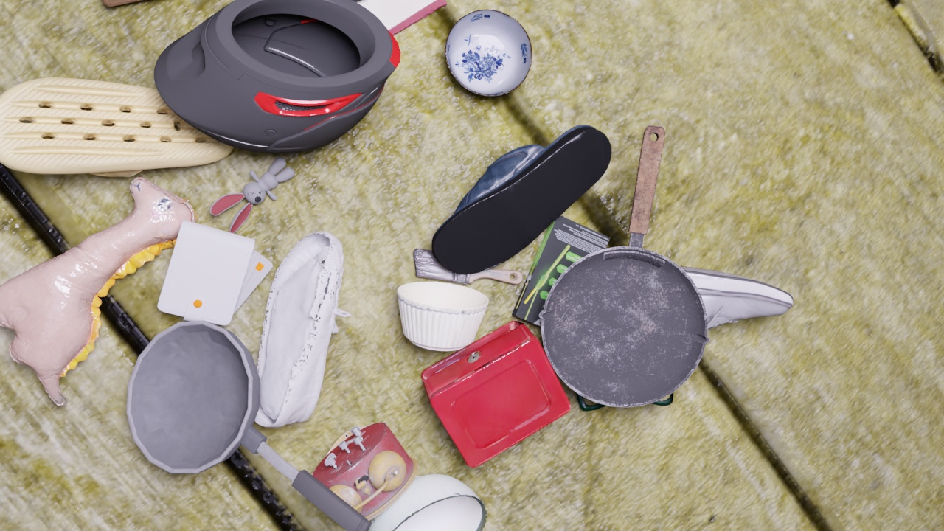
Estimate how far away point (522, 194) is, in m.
0.85
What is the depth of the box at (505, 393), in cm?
86.1
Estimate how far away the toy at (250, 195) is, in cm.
85.4
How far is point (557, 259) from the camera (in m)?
0.90
